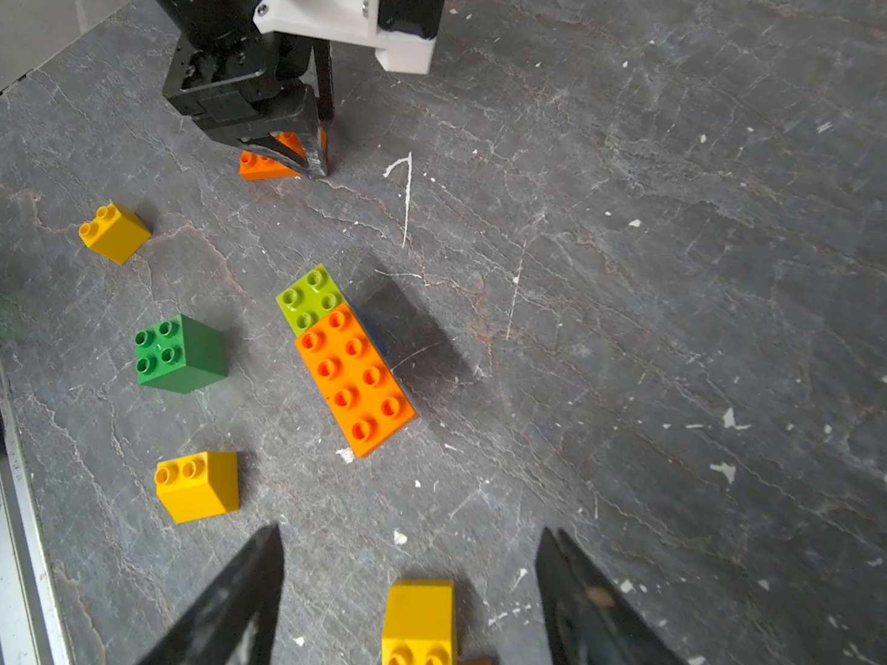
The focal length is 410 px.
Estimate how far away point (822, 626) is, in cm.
18.3
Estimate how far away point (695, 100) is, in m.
0.27
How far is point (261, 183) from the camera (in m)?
0.31
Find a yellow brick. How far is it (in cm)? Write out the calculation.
Position in the image: (418, 624)
Opposite edges: (383, 628), (455, 628)
Apparent size = 455 − 383 = 72 px
True size ≈ 3.3 cm
Distance = focal length × true size / apparent size = 410 × 3.3 / 72 = 18.8 cm
